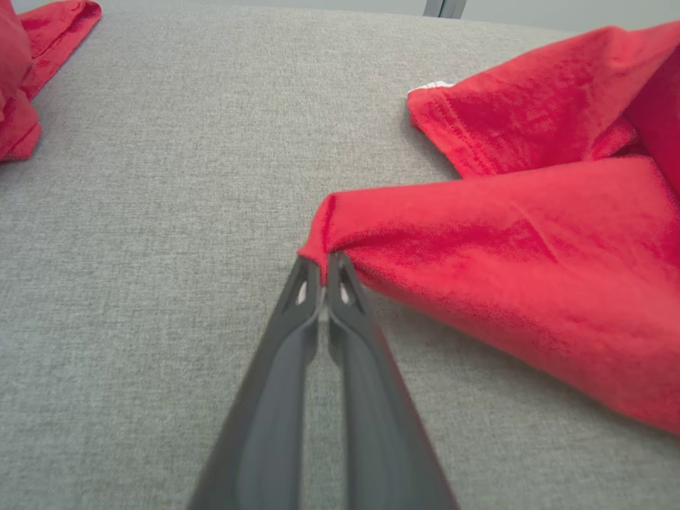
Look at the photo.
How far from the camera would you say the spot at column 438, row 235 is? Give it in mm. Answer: 111 millimetres
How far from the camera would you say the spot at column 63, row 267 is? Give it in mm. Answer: 130 millimetres
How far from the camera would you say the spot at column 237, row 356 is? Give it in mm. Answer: 123 millimetres
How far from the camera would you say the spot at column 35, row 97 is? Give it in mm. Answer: 184 millimetres
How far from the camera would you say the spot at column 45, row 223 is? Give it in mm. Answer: 138 millimetres
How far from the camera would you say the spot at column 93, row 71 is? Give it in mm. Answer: 204 millimetres
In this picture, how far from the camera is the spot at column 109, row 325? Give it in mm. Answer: 121 millimetres
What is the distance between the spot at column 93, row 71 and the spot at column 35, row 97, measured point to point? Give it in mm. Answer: 39 millimetres
